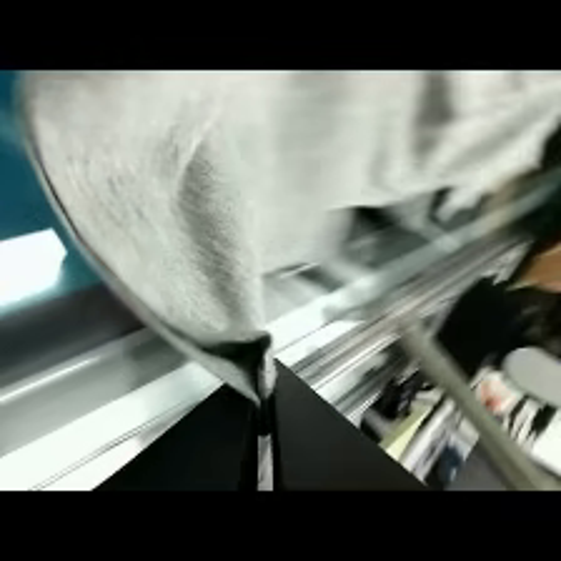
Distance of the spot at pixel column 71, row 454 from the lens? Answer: Approximately 32.8 cm.
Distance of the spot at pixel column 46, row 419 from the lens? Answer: Approximately 29.5 cm.
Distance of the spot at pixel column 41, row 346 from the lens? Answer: Approximately 26.3 cm.
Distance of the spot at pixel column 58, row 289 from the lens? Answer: Approximately 25.0 cm.
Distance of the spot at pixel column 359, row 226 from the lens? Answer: Approximately 44.6 cm.
